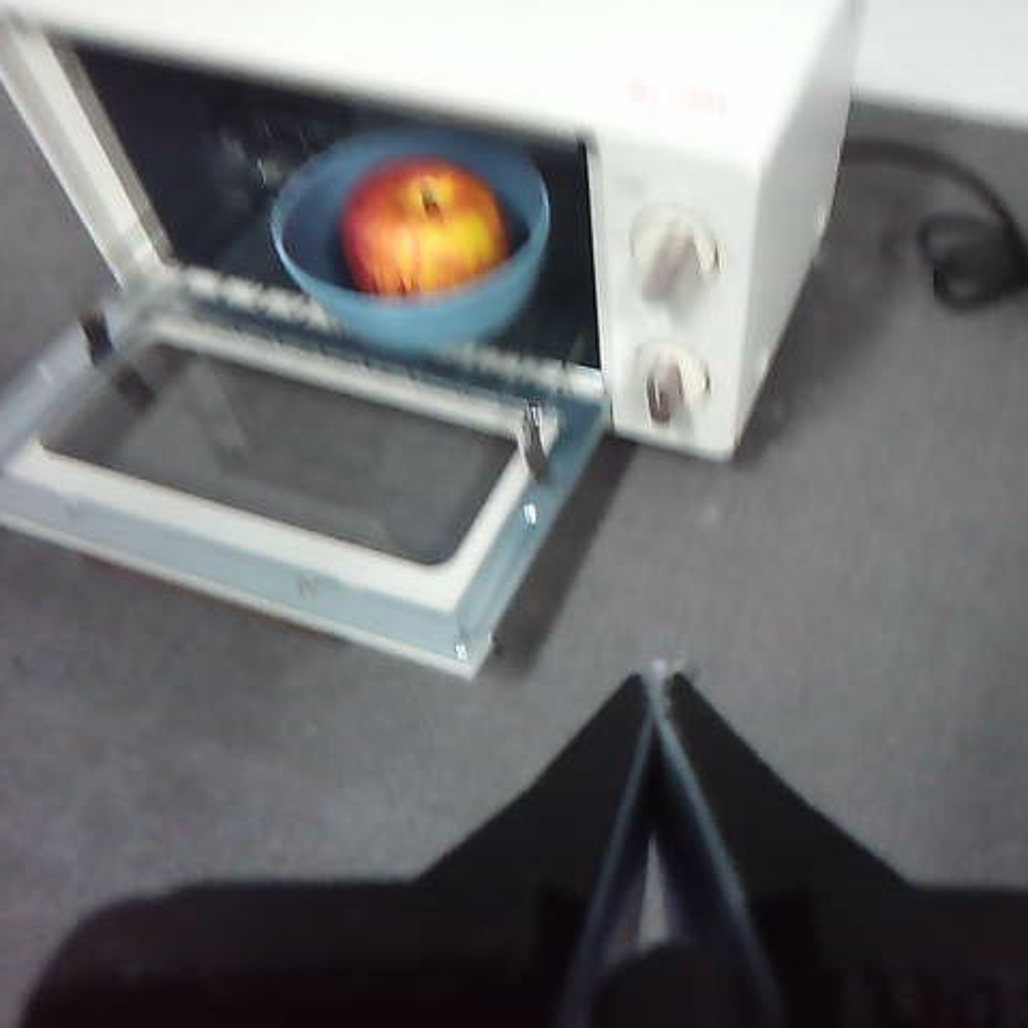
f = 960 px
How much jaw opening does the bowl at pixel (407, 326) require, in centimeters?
Probably around 11.5 cm.

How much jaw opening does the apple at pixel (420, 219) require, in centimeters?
Probably around 7.2 cm.

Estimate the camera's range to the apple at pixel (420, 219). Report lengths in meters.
It's about 0.413 m away.

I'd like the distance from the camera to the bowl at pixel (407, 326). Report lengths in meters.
Estimated at 0.412 m.

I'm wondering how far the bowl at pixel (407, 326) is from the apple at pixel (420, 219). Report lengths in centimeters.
Close to 4.6 cm.

